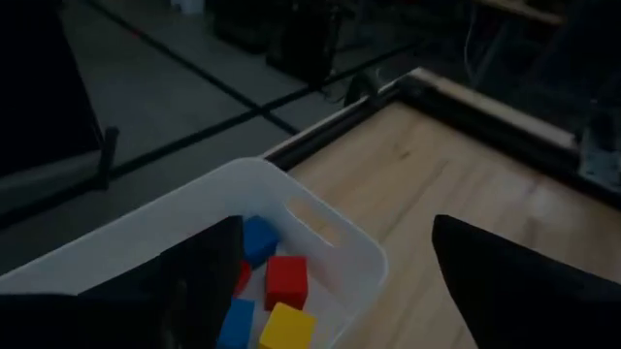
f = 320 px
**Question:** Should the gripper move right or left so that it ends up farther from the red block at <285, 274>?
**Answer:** right

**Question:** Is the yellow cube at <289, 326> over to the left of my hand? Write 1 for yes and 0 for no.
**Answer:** 1

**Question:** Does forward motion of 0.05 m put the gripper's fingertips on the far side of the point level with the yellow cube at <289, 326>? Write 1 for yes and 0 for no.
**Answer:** 0

